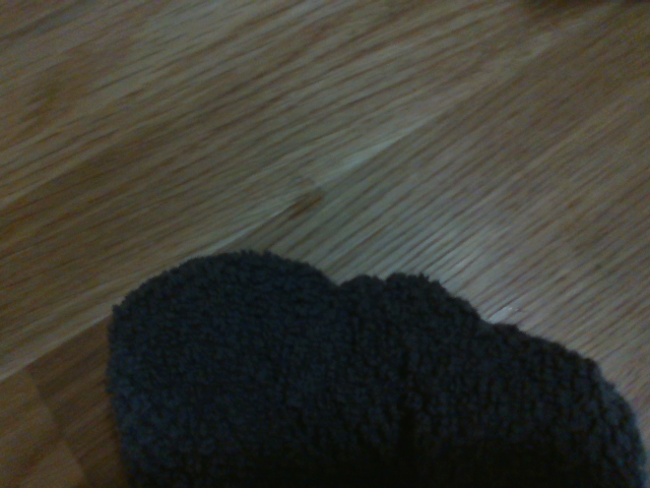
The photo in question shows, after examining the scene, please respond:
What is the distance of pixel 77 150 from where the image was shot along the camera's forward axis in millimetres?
220

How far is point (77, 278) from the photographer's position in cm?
21.0

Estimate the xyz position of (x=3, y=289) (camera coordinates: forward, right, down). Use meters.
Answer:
(0.207, -0.108, 0.017)

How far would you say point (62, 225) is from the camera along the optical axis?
0.701 feet

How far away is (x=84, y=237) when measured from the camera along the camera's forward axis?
213mm

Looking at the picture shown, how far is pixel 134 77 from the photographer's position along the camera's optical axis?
22.8 centimetres

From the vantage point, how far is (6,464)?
194 mm

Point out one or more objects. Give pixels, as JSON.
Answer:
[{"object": "cloth", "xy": [355, 386]}]

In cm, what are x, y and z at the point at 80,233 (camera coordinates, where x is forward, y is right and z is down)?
(21.3, -8.4, -0.2)

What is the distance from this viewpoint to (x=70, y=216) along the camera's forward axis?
0.704 feet

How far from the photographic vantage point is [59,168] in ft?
0.716

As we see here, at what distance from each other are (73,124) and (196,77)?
0.154 feet
